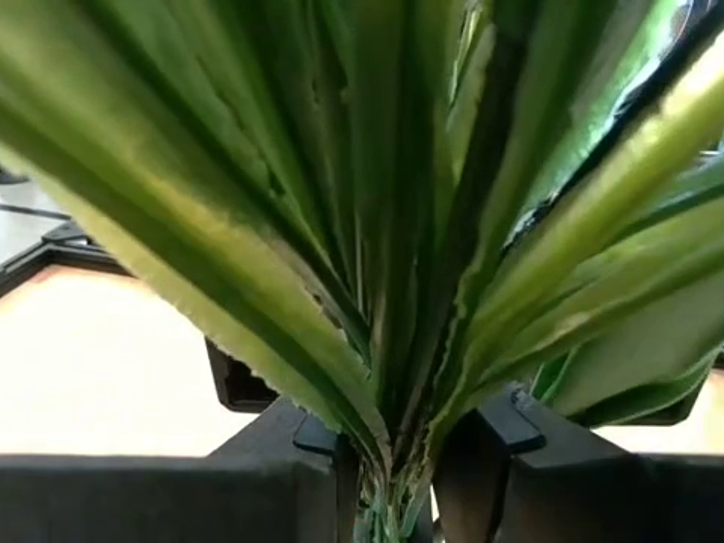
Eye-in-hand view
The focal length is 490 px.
(1) How far is the point at (x=614, y=128) from me, looking through this camera? No need to be exact. Say it as you would aloud.
Solution: Six centimetres.
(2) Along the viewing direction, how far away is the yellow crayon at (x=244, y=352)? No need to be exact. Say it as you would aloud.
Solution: No yellow crayon in this image.
(3) Which one is deeper in the image, the point at (x=430, y=423) or the point at (x=177, y=323)?
Solution: The point at (x=177, y=323).
(4) Estimate the camera's range to the stems at (x=389, y=498). No need to be exact. Say it as you would aloud.
Solution: Eight centimetres.
